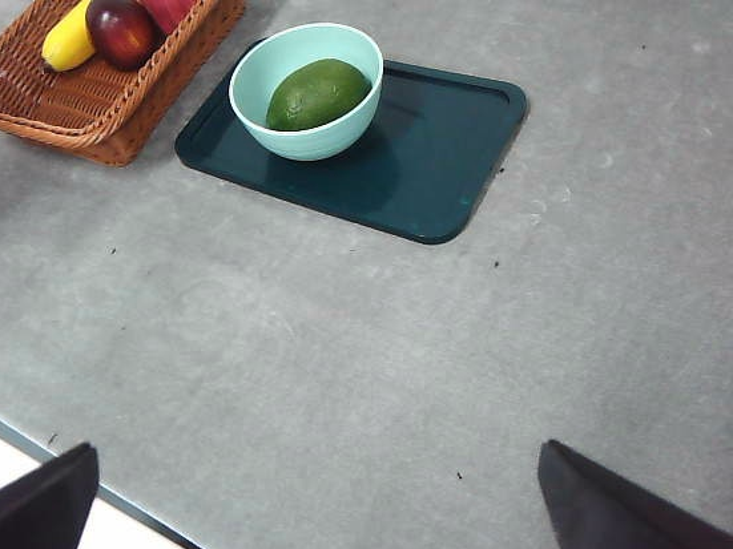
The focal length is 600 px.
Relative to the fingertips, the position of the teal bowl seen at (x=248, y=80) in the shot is higher.
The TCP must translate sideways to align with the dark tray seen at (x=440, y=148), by 9.7 cm right.
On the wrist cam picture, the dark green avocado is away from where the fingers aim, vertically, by 6.5 cm up.
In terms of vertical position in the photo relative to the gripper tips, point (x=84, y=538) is further down.
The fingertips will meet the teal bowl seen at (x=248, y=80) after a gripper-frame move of 5.6 cm left, 7.5 cm up and 41.5 cm forward.
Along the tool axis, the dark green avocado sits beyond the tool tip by 38.9 cm.
